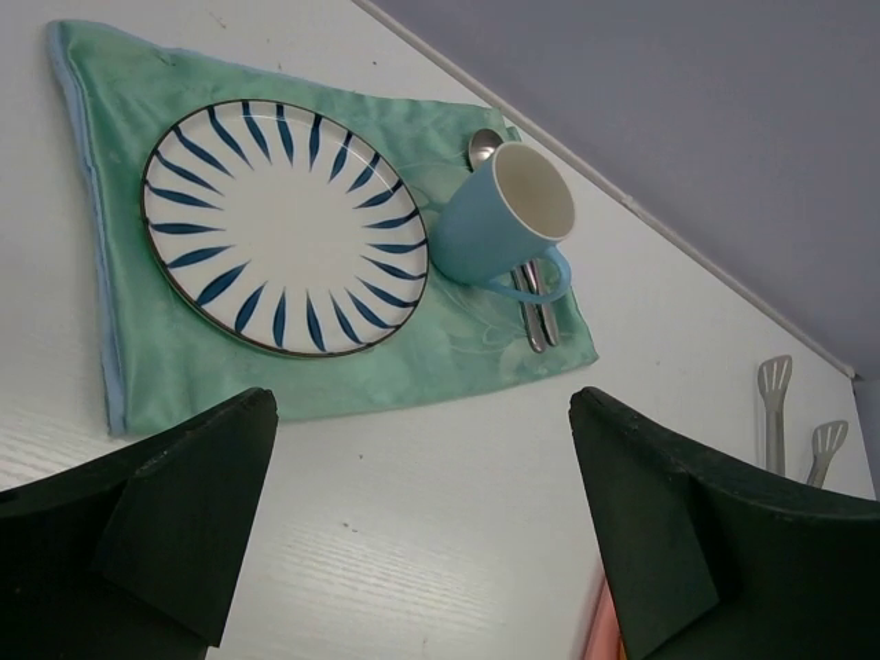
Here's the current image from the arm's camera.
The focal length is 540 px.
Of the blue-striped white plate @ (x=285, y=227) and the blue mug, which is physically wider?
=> blue-striped white plate
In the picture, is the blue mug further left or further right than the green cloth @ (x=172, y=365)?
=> right
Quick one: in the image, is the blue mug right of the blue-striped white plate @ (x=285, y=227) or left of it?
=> right
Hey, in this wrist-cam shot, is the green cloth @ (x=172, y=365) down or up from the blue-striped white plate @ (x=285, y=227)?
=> down
